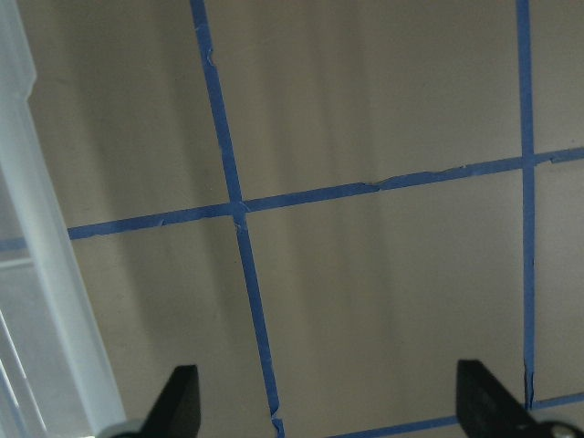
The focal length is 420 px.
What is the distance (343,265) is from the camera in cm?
36.1

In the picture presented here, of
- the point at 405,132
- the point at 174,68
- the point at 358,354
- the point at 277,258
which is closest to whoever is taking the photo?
the point at 174,68

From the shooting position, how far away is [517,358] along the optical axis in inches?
15.50

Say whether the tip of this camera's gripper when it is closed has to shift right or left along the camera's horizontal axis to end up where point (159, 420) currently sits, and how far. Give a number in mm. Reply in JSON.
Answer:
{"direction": "left", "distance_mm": 47}

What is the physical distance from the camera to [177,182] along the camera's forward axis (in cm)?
33.5

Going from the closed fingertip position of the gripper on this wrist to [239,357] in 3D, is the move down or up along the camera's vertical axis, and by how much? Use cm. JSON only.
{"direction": "down", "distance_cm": 6.6}

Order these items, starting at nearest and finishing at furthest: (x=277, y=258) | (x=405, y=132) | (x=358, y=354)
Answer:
(x=405, y=132), (x=277, y=258), (x=358, y=354)

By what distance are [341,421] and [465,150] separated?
0.271 m

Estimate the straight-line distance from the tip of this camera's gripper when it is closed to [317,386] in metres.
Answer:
0.250

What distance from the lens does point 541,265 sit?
0.370 meters

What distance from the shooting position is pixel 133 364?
37.6 cm

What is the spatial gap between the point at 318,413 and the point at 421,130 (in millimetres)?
273

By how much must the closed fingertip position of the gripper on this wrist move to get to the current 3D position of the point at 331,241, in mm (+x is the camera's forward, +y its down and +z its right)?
(194, -39, 20)

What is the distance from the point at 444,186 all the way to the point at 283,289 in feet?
0.523

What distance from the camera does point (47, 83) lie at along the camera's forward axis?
311mm

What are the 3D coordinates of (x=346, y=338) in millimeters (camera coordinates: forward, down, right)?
(379, 107, 47)

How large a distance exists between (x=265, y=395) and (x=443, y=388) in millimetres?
167

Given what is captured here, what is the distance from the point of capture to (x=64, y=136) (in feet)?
1.055

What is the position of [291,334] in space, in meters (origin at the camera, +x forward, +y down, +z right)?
(0.376, 0.102, -0.002)

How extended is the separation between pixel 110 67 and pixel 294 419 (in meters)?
0.340

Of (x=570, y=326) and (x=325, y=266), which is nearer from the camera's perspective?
(x=325, y=266)

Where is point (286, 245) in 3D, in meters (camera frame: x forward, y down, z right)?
(0.354, 0.022, -0.006)

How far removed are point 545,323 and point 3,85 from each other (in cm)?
48.9

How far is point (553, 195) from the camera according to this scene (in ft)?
1.159

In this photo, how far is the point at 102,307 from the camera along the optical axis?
360 millimetres

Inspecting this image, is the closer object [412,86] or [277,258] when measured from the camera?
[412,86]
